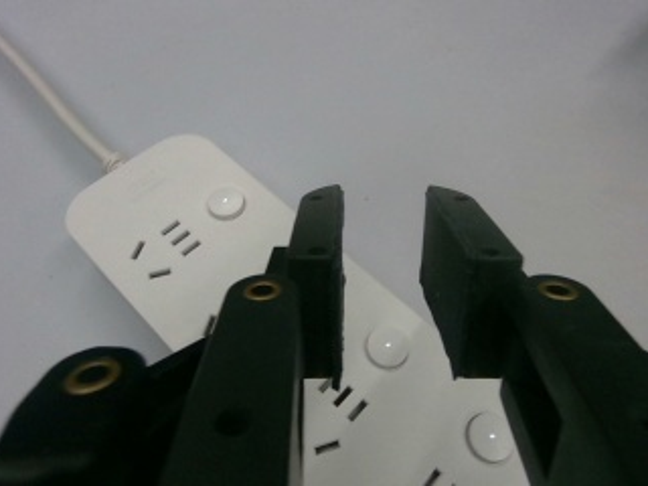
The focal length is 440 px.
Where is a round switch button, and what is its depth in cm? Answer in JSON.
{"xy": [387, 347], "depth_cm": 14.9}
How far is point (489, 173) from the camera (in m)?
0.234
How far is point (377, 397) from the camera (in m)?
0.142
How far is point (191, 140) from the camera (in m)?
0.191
